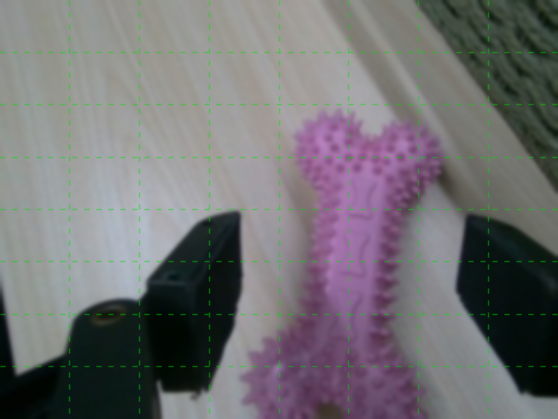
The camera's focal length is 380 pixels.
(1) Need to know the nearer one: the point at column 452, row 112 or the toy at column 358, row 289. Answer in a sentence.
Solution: I'd say the toy at column 358, row 289.
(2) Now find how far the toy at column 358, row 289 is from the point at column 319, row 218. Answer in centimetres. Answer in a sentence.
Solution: My estimate is 2.9 cm.
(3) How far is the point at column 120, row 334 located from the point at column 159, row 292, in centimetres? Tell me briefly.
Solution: Looks like 0.9 cm.
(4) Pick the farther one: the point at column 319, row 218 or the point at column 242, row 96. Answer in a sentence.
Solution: The farther one is the point at column 242, row 96.
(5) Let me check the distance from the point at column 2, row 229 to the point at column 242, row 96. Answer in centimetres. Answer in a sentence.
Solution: I get 12.5 cm.
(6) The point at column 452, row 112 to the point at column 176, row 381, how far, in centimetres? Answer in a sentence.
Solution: They're about 16.2 cm apart.
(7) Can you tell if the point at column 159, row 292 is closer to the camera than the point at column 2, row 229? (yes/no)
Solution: yes
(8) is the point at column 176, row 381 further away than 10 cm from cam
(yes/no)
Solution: no
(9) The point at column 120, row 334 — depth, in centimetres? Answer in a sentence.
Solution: Its depth is about 6.4 cm.
